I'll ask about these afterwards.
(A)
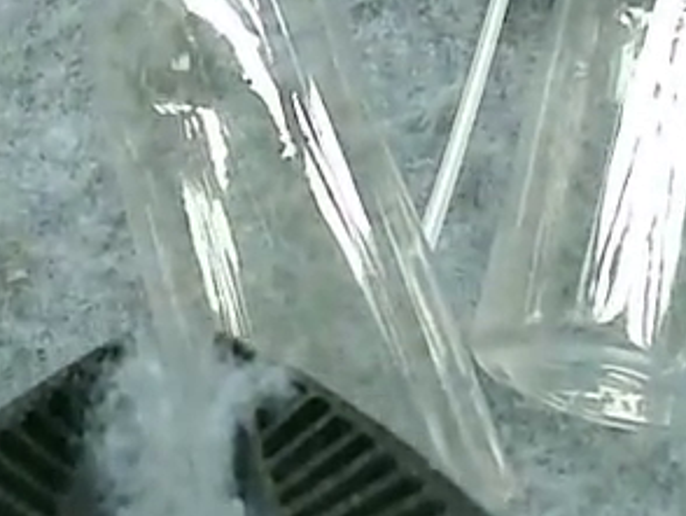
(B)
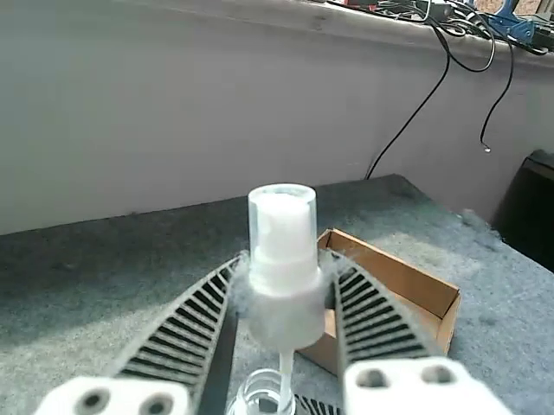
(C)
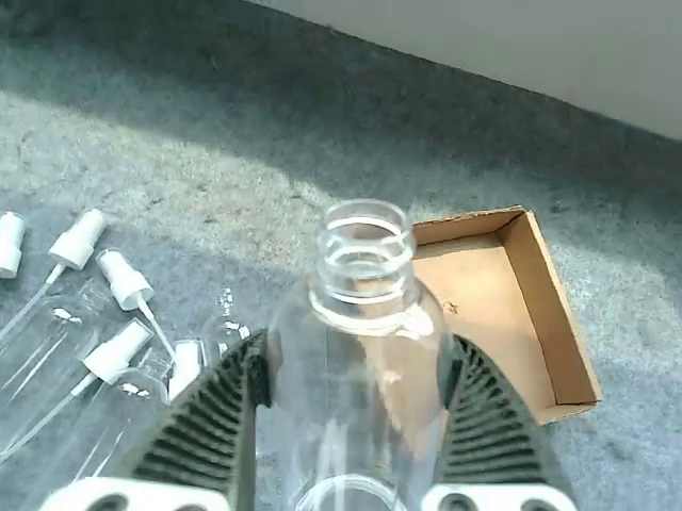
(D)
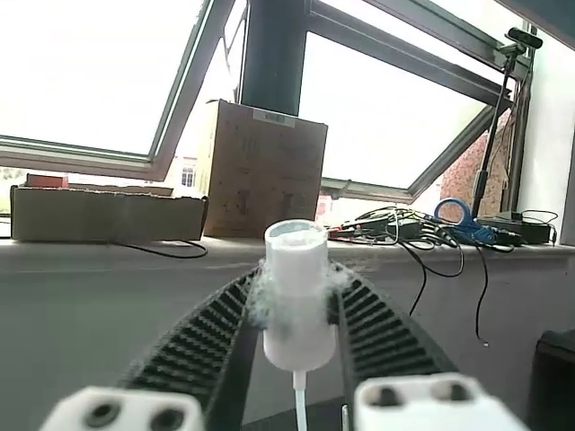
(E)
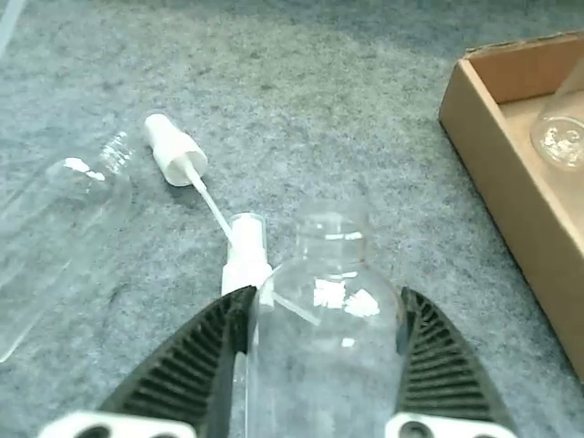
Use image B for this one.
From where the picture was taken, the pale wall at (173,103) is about 0.446 meters away.
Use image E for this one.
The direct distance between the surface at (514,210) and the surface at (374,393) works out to 0.126 meters.
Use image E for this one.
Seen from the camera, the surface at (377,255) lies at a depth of 0.201 meters.
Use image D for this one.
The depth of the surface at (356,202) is 1.761 meters.
